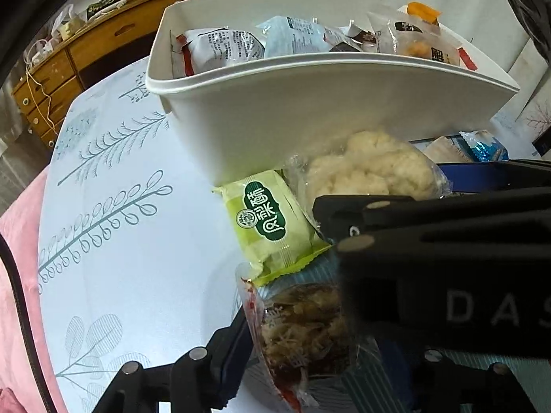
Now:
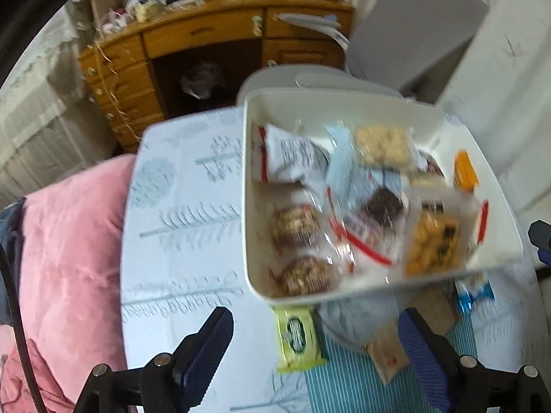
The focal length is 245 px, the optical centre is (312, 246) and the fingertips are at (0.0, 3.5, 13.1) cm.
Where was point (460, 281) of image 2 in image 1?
[467, 134]
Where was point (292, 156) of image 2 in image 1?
[224, 48]
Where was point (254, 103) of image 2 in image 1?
[172, 13]
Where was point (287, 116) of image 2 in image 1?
[212, 22]
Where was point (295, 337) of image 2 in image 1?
[262, 213]
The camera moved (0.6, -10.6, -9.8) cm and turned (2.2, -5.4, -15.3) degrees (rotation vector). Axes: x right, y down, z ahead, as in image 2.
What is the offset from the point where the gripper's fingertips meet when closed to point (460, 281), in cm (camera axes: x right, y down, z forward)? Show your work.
In image 1: (467, 134)
Lens distortion: too large to triangulate
Depth by eye ≈ 27.2 cm
Right of the camera ≈ 19.2 cm
Down from the camera ≈ 4.5 cm
From the fingertips = (right, down, depth) - fingertips = (19.2, 4.5, 27.2) - (0.0, 3.5, 13.1) = (19.2, 1.0, 14.1) cm
Is that point where the fingertips would close? no
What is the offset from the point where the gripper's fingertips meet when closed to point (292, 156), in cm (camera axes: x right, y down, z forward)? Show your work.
In image 1: (224, 48)
Lens distortion: too large to triangulate
Depth by eye ≈ 26.2 cm
Right of the camera ≈ -2.3 cm
Down from the camera ≈ -10.1 cm
From the fingertips = (right, down, depth) - fingertips = (-2.3, -10.1, 26.2) - (0.0, 3.5, 13.1) = (-2.3, -13.6, 13.1) cm
Is that point where the fingertips would close? no
